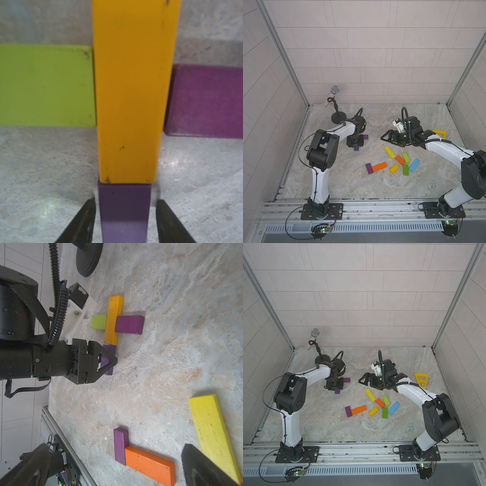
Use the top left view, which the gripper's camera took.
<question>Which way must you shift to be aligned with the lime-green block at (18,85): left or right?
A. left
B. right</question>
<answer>A.</answer>
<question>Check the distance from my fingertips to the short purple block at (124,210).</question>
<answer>2.0 cm.</answer>
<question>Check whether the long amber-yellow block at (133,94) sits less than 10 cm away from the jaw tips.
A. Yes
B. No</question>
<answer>A.</answer>
